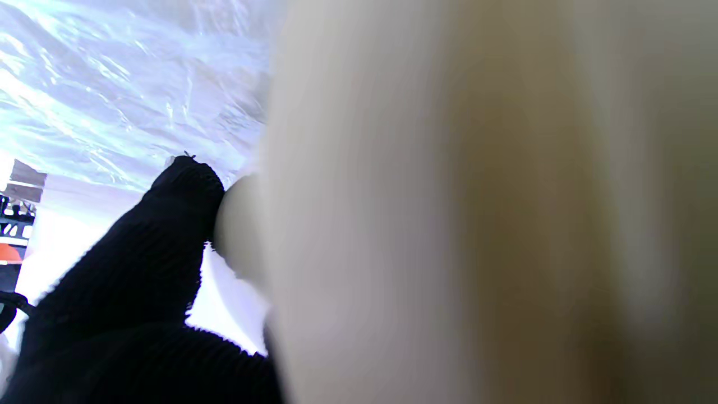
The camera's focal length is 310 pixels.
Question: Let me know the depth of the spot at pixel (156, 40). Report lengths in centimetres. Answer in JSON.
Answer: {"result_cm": 8.1}

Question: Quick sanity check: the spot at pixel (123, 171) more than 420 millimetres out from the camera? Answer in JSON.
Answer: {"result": false}

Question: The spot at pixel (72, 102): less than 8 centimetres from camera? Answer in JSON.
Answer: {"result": false}

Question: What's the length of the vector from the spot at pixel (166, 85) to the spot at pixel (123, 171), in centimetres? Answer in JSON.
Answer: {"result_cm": 12.0}

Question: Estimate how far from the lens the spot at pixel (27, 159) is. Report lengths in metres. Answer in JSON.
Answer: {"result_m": 0.176}

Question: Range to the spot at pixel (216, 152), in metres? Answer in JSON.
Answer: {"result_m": 0.153}

